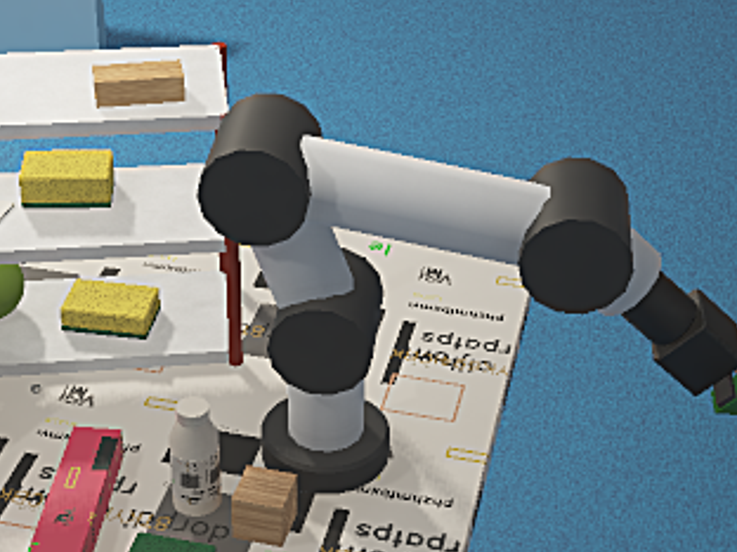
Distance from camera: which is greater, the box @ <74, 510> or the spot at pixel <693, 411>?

Looks like the spot at pixel <693, 411>.

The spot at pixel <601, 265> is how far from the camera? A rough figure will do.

Its depth is about 1.3 m.

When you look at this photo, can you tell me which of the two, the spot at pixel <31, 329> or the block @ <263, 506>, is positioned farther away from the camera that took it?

That would be the spot at pixel <31, 329>.

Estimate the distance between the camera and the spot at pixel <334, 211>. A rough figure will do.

Its depth is about 1.3 m.

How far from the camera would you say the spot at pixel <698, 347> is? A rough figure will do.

Depth: 1.4 m.

